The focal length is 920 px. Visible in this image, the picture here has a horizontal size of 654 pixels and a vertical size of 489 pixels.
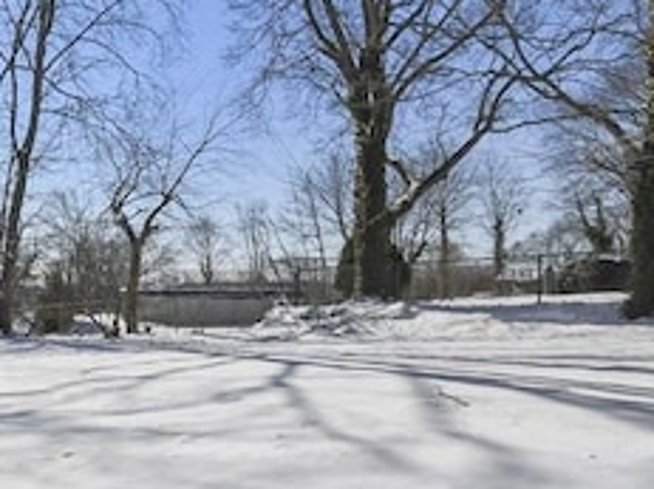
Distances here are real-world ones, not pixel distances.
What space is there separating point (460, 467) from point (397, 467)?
232 mm

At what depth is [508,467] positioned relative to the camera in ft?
11.9

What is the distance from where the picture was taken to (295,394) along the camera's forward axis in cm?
570

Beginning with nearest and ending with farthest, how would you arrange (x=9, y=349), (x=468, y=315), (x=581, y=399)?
(x=581, y=399) < (x=9, y=349) < (x=468, y=315)

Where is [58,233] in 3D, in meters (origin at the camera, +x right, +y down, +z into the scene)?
(-8.95, -0.40, 29.69)

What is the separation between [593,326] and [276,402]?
900 cm

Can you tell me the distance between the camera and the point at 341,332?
1416 cm

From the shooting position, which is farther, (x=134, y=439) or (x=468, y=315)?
(x=468, y=315)

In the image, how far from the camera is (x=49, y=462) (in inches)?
155

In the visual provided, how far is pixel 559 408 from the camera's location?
4974mm

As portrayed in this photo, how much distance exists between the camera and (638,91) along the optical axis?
52.2 feet

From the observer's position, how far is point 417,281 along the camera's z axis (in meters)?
37.3

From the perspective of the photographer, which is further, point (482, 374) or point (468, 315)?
point (468, 315)

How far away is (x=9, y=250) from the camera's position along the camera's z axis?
1920 cm

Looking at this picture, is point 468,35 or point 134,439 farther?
point 468,35

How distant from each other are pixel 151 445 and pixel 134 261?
20.8 m

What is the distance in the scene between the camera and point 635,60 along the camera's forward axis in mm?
15966

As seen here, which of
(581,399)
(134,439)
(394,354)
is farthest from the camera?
(394,354)

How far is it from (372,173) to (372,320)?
328 cm

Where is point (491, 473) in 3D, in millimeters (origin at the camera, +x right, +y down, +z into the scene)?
(590, 853, 3548)

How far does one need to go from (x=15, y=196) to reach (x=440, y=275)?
19.7 meters

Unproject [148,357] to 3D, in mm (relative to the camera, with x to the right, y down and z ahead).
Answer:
(-1756, 1125, 8902)

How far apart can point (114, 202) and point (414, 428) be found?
2276 centimetres
